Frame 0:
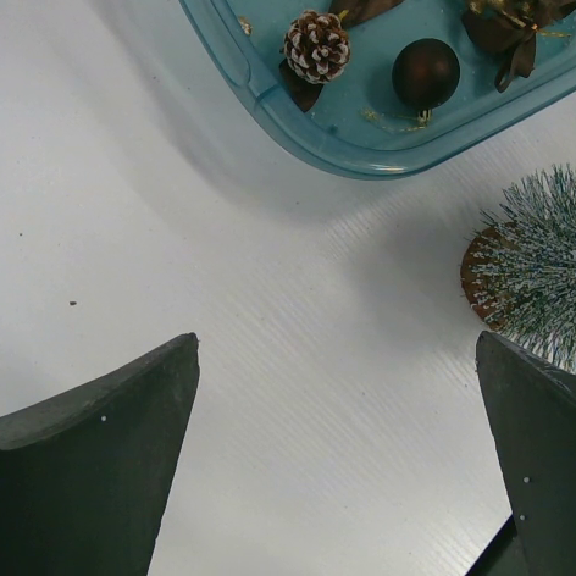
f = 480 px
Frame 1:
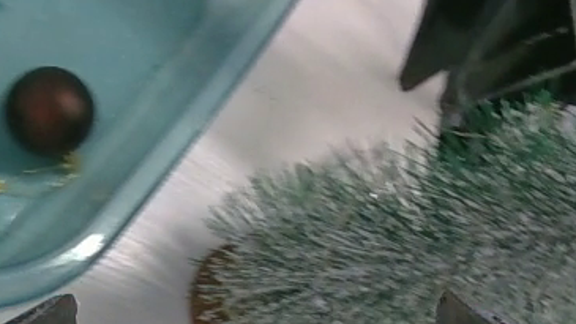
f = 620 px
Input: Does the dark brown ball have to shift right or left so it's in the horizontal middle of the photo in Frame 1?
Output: right
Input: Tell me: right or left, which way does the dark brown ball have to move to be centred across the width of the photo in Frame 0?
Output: left
